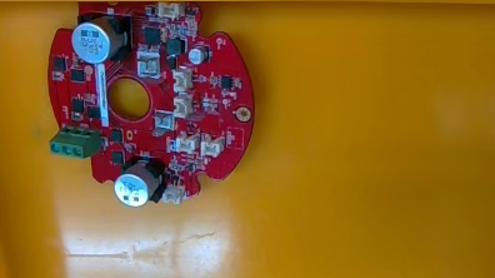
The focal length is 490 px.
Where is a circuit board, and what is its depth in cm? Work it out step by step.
Pixel: (199, 104)
Opposite edges: (51, 102), (253, 102)
Span in the image = 253 - 51 = 202 px
Real span ≈ 9.0 cm
Distance from the camera = focal length * real span / span in the image = 490 * 9.0 / 202 = 21.8 cm
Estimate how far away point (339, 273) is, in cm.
25.7
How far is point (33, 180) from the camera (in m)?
0.234
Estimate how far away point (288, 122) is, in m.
0.222
